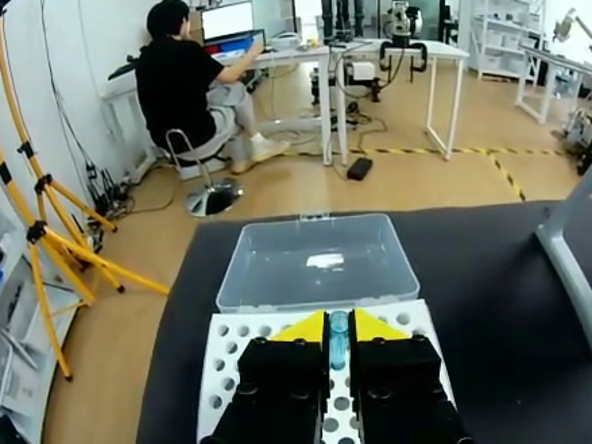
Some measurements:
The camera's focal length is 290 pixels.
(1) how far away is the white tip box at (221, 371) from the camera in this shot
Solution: 0.14 m
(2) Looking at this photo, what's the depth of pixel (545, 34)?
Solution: 2.43 m
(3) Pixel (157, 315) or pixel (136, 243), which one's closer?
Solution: pixel (157, 315)
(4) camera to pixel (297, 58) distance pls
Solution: 1.31 m
